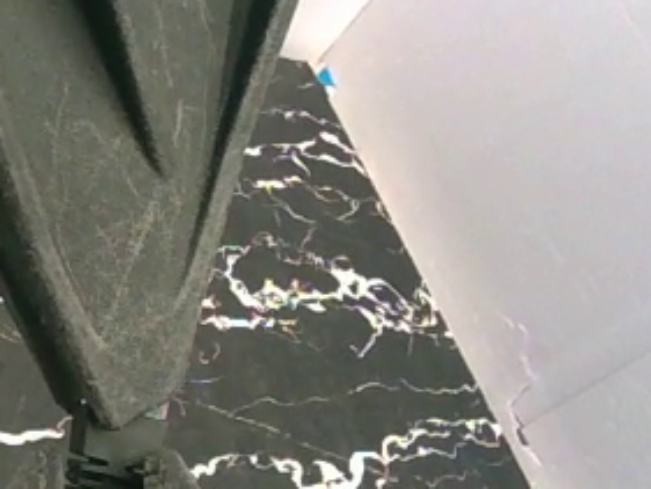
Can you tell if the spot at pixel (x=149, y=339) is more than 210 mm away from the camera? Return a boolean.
false
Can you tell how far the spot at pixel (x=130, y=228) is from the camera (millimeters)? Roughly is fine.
139 mm
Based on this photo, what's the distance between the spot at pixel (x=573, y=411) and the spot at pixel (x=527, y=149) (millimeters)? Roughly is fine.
203 mm
